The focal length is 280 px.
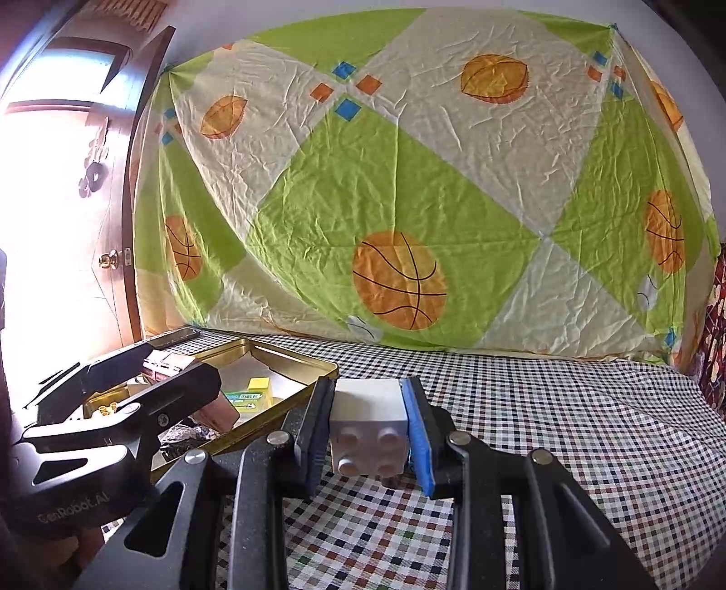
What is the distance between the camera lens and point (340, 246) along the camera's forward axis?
45.5 cm

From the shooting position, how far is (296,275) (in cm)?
49.7

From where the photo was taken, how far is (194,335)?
55.3cm

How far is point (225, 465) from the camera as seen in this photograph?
66 millimetres

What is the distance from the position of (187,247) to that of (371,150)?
471 mm

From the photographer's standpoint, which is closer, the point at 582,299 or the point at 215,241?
the point at 582,299

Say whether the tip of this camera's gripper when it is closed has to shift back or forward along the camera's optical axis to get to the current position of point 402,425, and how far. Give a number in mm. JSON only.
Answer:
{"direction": "back", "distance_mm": 31}

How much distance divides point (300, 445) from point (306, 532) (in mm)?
141

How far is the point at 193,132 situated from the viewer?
0.471 metres

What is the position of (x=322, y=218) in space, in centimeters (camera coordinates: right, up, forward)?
(-7.4, 16.0, 45.1)

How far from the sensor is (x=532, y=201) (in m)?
0.357

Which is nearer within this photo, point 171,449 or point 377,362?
point 171,449

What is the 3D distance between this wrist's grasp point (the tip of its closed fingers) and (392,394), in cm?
1.8

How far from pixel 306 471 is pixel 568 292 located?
0.466 metres

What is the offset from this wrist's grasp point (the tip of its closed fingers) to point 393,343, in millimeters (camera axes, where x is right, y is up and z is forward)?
(48, -19, 364)

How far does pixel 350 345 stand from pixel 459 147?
40.0cm

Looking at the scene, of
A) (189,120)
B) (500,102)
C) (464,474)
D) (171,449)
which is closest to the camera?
(464,474)

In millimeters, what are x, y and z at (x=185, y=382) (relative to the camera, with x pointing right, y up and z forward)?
(-76, -29, 97)

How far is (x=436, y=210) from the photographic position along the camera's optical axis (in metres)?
0.402

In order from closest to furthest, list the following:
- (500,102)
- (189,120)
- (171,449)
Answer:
(171,449), (500,102), (189,120)

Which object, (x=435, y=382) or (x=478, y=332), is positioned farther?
(x=478, y=332)

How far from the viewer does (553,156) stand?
0.326 metres

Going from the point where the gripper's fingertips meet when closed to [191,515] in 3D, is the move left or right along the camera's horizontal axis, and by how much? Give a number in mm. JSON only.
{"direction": "left", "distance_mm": 42}

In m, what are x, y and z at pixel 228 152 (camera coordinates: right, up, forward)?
(-0.291, 0.337, 0.465)

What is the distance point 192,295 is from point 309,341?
12.26 inches

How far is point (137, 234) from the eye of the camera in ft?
1.838
